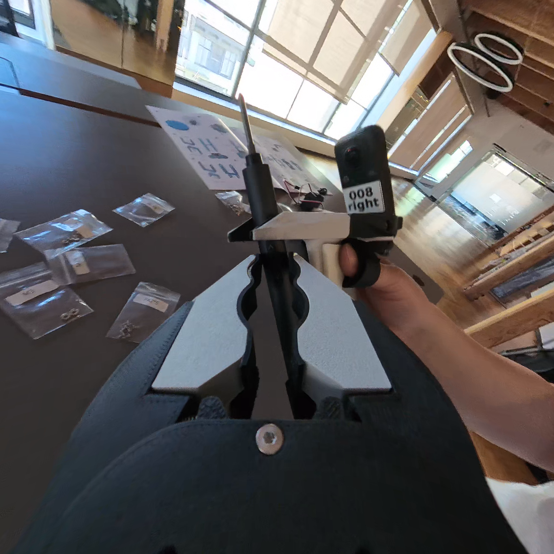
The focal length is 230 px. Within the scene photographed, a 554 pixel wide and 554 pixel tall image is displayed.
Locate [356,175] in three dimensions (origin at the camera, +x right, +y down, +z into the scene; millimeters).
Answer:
(78, -99, 227)

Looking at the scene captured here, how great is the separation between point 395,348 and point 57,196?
0.349 meters

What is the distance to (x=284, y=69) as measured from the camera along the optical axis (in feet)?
12.081

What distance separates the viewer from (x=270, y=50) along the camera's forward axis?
3.374 metres

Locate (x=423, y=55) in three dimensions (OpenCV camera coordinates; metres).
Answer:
(2.853, -4.301, 4.520)

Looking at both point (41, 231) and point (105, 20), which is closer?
point (41, 231)

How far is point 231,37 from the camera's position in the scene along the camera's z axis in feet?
9.903

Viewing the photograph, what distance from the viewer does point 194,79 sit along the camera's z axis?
124.89 inches

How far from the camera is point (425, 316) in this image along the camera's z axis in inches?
8.87

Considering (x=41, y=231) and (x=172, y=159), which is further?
(x=172, y=159)

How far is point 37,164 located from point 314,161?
528.4 centimetres

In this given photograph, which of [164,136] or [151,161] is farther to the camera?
[164,136]

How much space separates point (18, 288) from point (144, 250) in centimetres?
10.2

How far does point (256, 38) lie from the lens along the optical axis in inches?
124.80

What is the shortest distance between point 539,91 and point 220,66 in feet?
21.071

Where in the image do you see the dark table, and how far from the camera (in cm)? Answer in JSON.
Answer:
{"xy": [90, 150], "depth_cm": 32.6}

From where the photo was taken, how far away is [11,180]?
24.0 centimetres

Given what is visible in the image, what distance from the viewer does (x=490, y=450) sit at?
1849 mm
